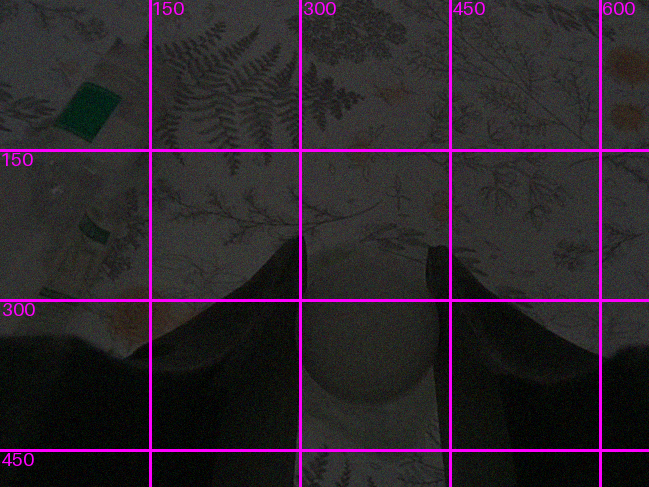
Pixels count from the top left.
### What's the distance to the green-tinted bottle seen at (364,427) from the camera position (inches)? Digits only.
9.9

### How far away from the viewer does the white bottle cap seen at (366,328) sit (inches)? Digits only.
4.6

